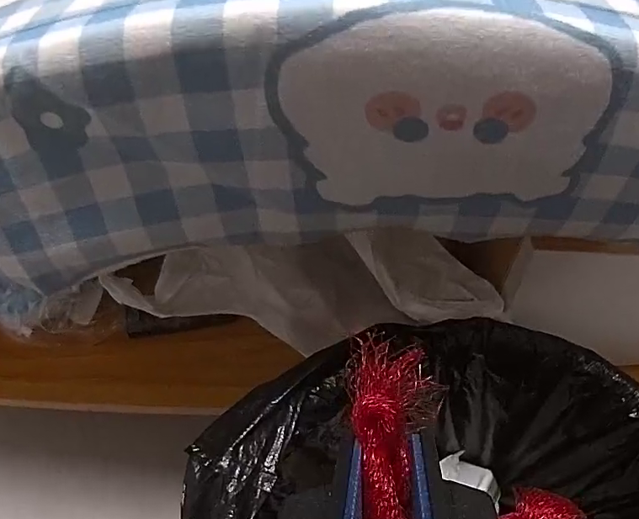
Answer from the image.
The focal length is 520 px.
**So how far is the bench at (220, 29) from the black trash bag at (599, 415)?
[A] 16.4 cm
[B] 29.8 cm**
B

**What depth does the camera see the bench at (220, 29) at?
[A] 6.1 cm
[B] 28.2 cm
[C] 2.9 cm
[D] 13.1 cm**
D

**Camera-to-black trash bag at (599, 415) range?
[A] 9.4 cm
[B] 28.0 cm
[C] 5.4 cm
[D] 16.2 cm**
B

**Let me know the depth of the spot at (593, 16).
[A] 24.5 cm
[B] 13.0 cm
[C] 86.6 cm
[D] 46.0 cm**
B

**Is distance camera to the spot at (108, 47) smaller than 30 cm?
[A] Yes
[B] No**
A

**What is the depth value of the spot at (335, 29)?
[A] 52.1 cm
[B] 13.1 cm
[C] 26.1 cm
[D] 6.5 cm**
B

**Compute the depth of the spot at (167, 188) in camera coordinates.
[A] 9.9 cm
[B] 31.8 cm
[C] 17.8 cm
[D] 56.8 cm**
C

